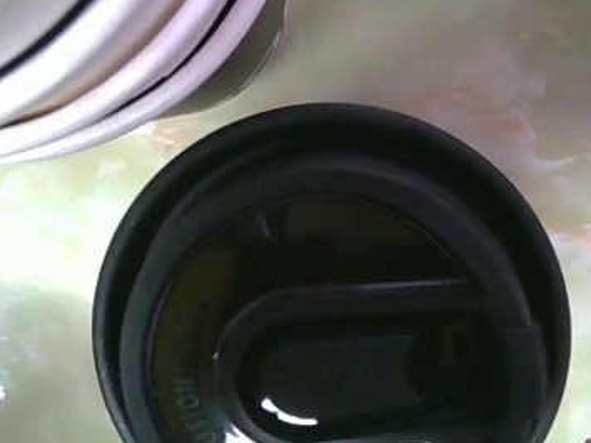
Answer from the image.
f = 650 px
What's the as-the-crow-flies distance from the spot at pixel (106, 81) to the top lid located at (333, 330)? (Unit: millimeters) approximately 66 mm
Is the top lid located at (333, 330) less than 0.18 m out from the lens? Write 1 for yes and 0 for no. 1
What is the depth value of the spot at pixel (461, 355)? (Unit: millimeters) approximately 120 mm
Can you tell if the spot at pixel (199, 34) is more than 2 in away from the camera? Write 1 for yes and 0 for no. 1
